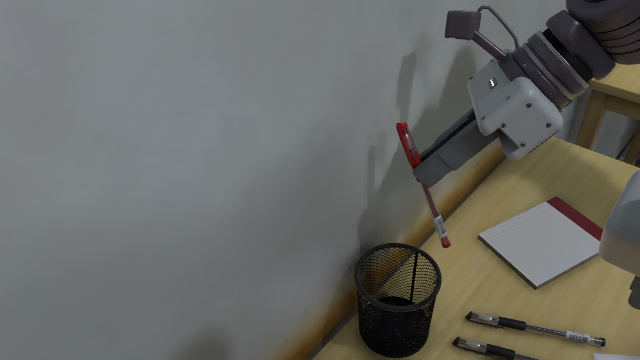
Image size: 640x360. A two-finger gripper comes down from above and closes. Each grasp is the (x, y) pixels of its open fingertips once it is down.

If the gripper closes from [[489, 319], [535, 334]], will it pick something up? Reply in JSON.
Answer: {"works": false, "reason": "too_narrow"}

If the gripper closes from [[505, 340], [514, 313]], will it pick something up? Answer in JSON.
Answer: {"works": true}

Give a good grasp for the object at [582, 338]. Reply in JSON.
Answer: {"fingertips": [[521, 308], [521, 345]]}

